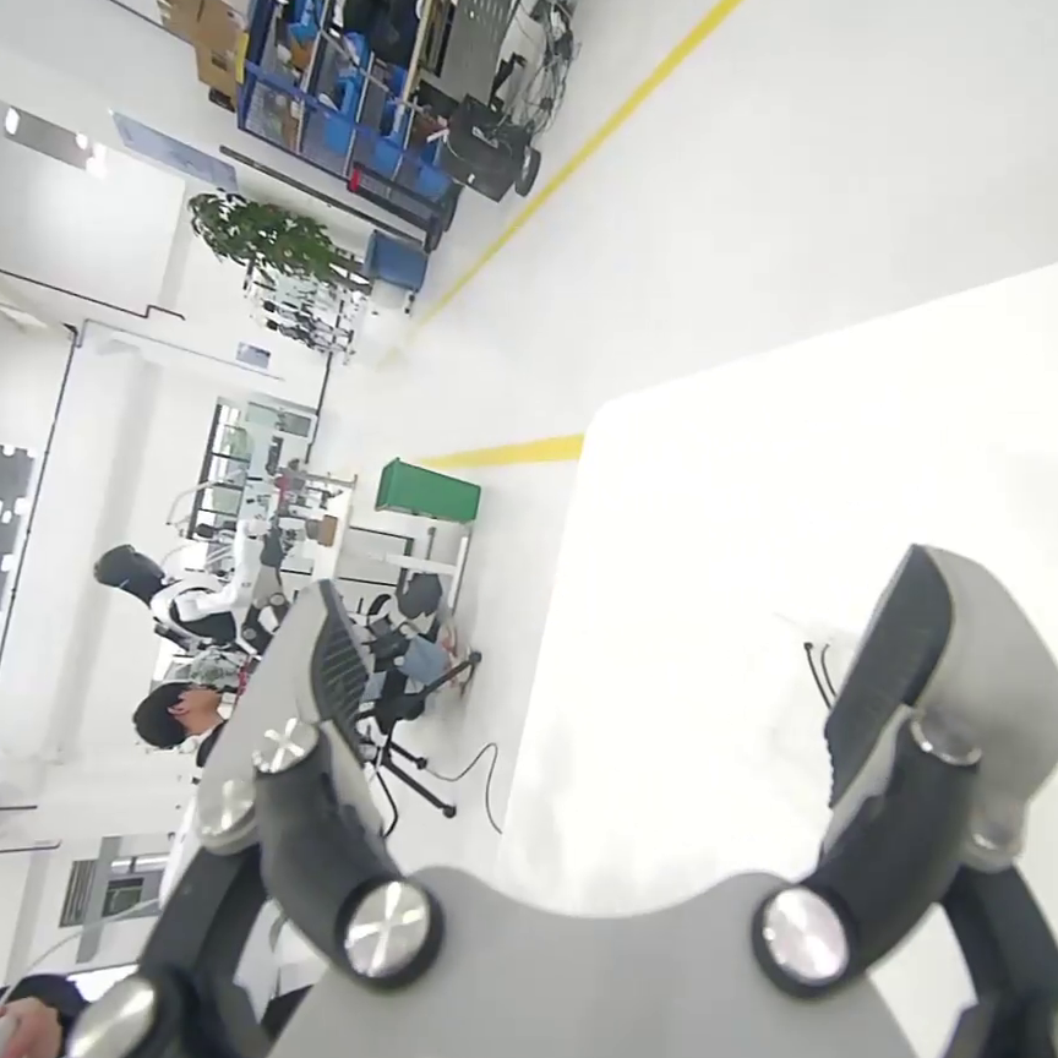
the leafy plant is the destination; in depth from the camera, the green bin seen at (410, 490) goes farther
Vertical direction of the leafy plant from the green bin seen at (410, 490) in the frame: up
